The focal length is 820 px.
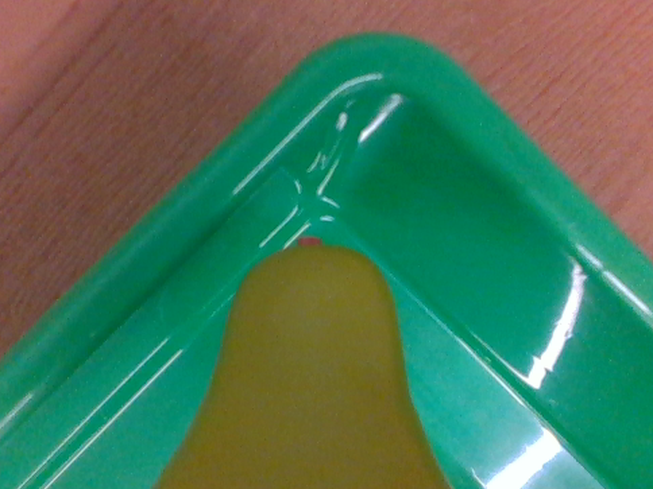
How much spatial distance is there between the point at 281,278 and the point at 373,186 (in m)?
0.101

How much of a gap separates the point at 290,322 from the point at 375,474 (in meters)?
0.032

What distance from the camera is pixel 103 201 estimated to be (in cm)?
29.4

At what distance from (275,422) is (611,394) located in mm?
146

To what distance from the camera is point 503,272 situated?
226 mm

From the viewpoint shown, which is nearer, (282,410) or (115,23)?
(282,410)

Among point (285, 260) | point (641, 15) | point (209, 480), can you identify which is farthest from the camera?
point (641, 15)

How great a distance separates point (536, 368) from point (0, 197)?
0.640 ft

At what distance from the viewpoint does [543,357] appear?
0.266 m

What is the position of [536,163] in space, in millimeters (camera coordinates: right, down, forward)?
(45, -17, 178)

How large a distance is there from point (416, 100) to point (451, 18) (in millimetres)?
142

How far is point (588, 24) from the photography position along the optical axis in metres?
0.313

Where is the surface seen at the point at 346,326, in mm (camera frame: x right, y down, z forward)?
(3, 15, 146)

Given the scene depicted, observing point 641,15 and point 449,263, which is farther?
point 641,15

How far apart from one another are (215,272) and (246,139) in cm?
12.8

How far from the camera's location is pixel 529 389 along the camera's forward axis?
30.8 centimetres

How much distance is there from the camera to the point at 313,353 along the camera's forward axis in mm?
141

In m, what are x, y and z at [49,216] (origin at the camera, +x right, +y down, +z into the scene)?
(-0.098, -0.010, 0.292)

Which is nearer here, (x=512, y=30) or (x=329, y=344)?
(x=329, y=344)

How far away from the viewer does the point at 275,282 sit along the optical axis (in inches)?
5.99

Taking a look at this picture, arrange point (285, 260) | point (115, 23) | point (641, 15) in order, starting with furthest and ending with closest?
point (641, 15) > point (115, 23) > point (285, 260)

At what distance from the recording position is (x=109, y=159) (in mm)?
293

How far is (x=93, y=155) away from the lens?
292 mm
